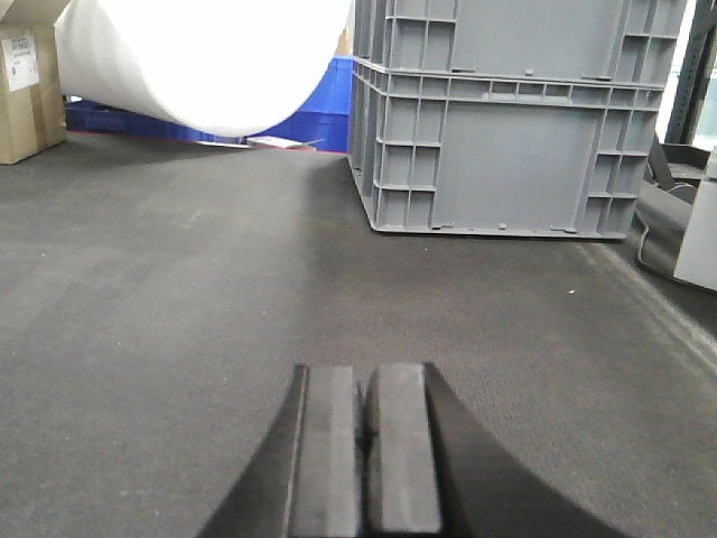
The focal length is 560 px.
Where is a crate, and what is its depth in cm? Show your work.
Pixel: (504, 124)
Edge pixels: (494, 234), (508, 79)
Size in the image = √((508 − 494)² + (234 − 79)²) = 156 px
Real size ≈ 22.6 cm
Distance = focal length × real size / size in the image = 560 × 22.6 / 156 = 81.1 cm
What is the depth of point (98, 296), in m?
0.60
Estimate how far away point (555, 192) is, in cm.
84.1
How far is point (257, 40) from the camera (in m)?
1.25
